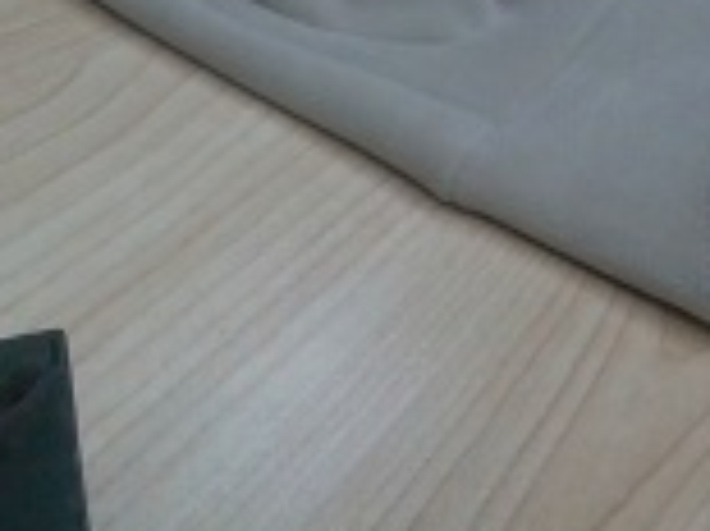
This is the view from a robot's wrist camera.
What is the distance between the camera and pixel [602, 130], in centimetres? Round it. 20 centimetres.
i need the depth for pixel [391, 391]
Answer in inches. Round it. 6 inches.
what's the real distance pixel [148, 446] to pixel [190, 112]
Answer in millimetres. 80 millimetres.
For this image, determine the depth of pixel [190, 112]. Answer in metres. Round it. 0.20 metres.
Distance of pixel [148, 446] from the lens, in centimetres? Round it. 15 centimetres.
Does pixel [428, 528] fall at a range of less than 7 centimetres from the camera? No.
